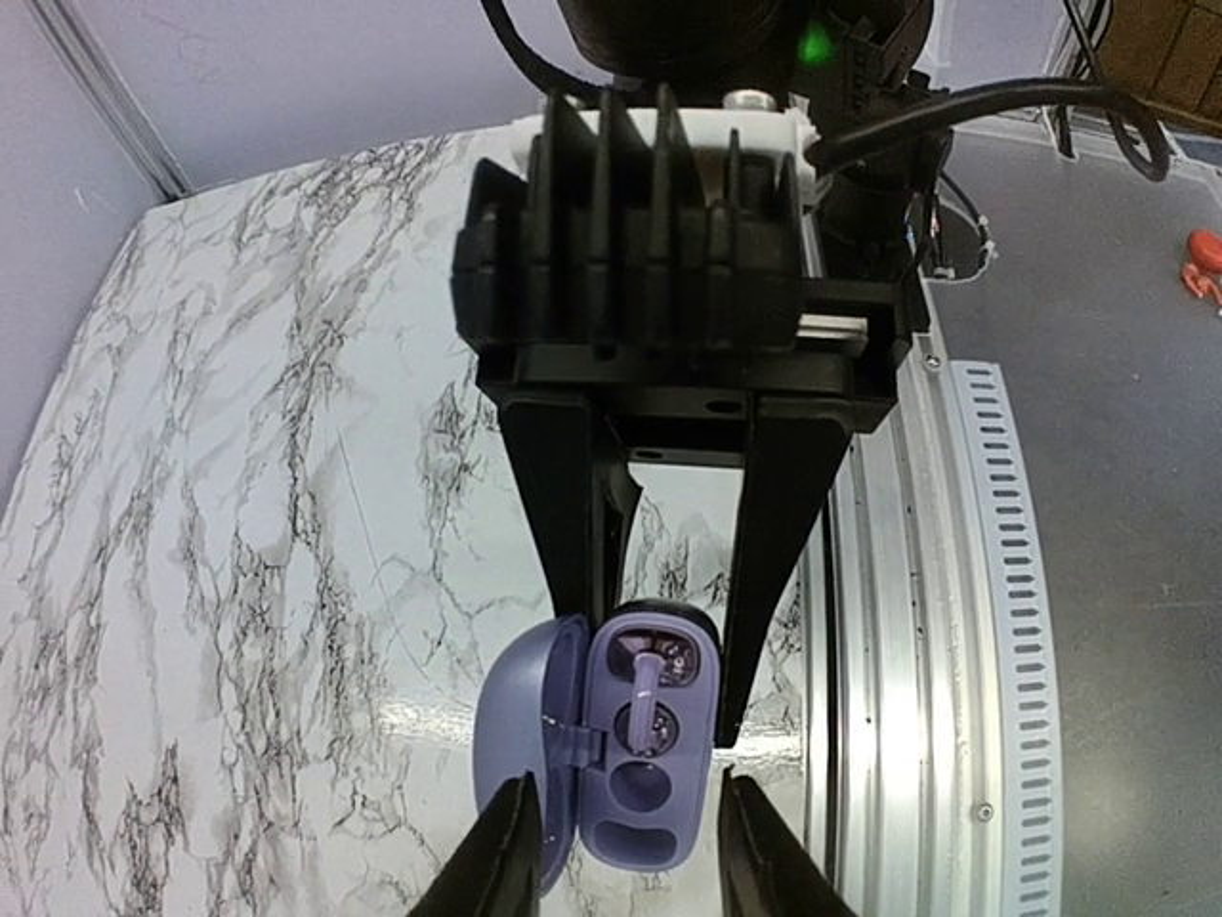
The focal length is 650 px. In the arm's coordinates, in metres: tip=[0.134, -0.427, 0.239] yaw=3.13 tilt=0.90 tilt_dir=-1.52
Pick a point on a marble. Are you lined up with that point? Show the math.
Marble: at (270, 568)
Going straight down, the gripper lands at: (644, 799)
Offset right in the picture: about -0.251 m
Offset up in the picture: about 0.119 m
Picture right, in the arm's axes = (cos(yaw), sin(yaw)) = (cos(3.13), sin(3.13)) = (-1.000, 0.012)
Picture up, in the arm's axes = (-sin(yaw), cos(yaw)) = (-0.012, -1.000)
Move = offset right * picture right + offset up * picture up = -0.251 * (-1.000, 0.012) + 0.119 * (-0.012, -1.000) = (0.250, -0.122) m
Goal = tip + move = (0.134, -0.427) + (0.250, -0.122) = (0.384, -0.549) m
Distance to move = sqrt(0.250^2 + (-0.122)^2) = 0.278 m
Lined up (within 0.02 m)? 0.278 >= 0.02, so no
